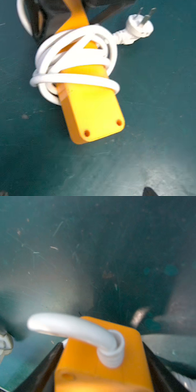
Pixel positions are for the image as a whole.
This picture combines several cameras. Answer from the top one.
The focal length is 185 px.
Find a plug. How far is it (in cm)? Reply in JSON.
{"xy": [138, 27], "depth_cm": 23.0}
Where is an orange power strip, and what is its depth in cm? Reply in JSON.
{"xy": [91, 108], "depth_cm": 17.6}
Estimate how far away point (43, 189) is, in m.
0.196
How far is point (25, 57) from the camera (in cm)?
24.0
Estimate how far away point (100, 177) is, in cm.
20.3
